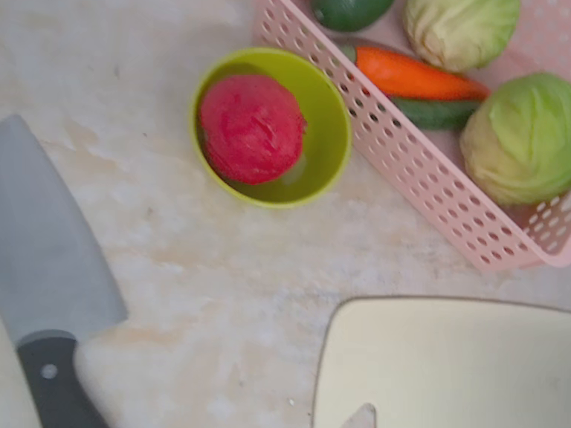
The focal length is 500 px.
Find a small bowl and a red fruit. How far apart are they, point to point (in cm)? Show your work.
Small bowl: at (318, 166), depth ≈ 35.5 cm
Red fruit: at (253, 123), depth ≈ 31.3 cm
Offset in the image plane ≈ 4.7 cm
Depth offset = 35.5 − 31.3 = 4.2 cm
Straight-line distance = √(offset in the image plane² + depth offset²) = √(4.7² + 4.2²) = 6.3 cm
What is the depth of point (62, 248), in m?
0.32
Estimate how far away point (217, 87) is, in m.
0.32
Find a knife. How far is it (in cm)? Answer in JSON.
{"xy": [30, 238], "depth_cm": 31.9}
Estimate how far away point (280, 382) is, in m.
0.34
